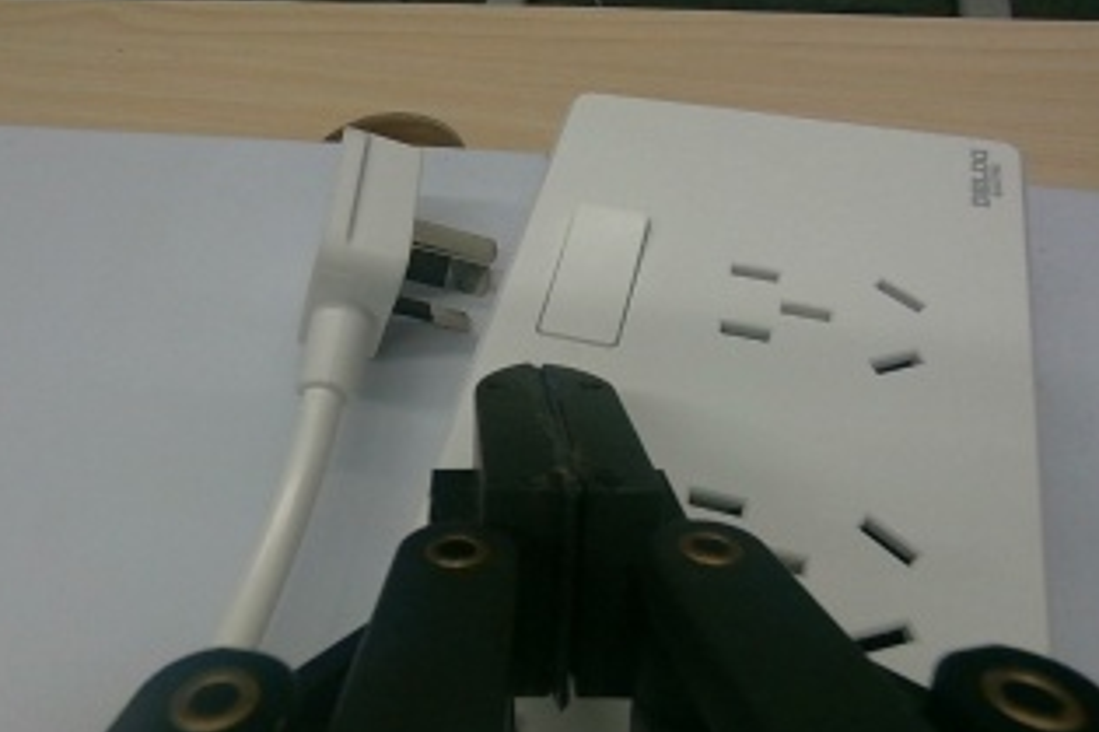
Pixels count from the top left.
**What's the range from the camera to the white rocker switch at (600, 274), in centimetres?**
around 13.4 centimetres

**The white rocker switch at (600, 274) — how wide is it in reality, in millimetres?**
around 14 millimetres

